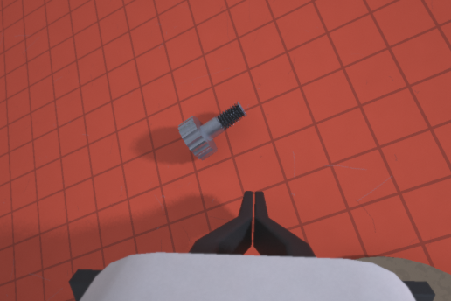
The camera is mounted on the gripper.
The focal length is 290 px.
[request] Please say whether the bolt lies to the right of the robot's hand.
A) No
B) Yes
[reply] A
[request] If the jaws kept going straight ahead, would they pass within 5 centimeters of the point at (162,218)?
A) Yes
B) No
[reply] B
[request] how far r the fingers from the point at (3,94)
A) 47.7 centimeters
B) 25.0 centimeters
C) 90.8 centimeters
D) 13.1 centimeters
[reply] B
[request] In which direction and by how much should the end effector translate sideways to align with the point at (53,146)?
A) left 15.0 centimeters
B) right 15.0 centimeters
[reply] A
